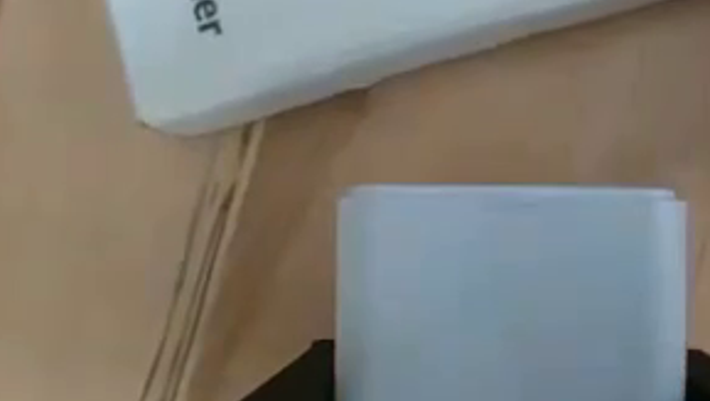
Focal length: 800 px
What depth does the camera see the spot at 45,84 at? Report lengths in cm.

about 12.7 centimeters

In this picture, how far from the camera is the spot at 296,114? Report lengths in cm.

about 11.9 centimeters

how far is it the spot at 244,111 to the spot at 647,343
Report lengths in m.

about 0.061 meters

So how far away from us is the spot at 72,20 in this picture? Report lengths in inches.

about 5.0 inches

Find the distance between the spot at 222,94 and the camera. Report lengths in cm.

about 10.8 centimeters

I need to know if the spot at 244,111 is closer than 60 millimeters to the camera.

no

